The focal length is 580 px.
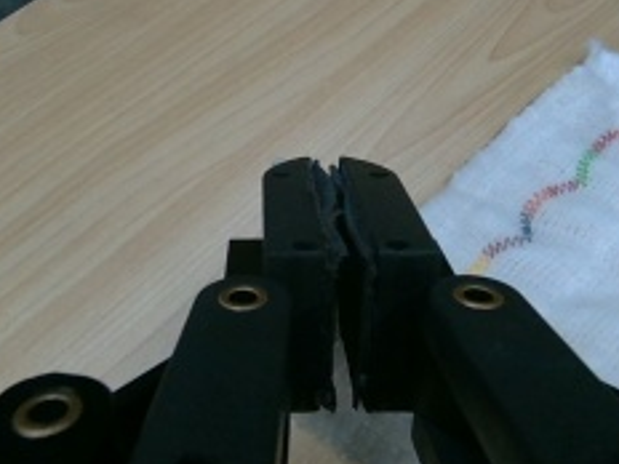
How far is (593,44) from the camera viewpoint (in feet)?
0.768

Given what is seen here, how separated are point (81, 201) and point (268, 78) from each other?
0.291 feet

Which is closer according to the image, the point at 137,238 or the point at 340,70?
the point at 137,238

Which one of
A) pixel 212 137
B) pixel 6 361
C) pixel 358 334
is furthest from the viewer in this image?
pixel 212 137

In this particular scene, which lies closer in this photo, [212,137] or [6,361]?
[6,361]

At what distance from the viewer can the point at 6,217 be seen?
0.209m

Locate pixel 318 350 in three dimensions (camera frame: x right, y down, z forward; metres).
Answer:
(0.001, 0.018, 0.086)

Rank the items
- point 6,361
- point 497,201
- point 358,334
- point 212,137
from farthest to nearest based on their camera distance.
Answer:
point 212,137 → point 497,201 → point 6,361 → point 358,334

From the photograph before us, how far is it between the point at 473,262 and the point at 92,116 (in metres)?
0.158

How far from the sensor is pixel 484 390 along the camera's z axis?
0.203 ft

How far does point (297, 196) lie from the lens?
10.1 centimetres

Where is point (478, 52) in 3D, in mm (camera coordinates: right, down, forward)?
(69, -74, 238)

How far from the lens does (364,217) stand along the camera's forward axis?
93 millimetres

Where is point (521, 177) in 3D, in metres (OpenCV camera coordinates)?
(0.074, -0.019, 0.206)

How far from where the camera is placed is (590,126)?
0.216 m

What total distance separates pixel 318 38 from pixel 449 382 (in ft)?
0.668

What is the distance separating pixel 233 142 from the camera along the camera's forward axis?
0.221 meters

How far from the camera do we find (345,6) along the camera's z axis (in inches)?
10.09

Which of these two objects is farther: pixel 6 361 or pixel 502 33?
pixel 502 33

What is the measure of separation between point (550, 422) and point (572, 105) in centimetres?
19.3

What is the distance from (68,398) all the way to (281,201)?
0.158ft

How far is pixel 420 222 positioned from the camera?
0.091 metres

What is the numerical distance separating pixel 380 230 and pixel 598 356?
0.119 m
